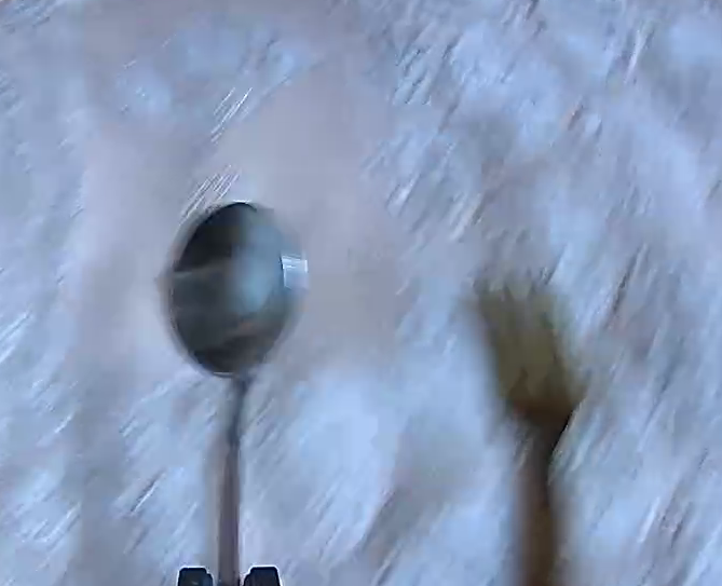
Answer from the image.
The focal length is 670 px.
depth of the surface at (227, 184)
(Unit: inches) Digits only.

8

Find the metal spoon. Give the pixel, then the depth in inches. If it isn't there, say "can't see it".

(235, 288), 6 inches

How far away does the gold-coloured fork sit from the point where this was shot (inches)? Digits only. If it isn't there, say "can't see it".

6

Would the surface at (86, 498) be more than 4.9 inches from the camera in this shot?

yes

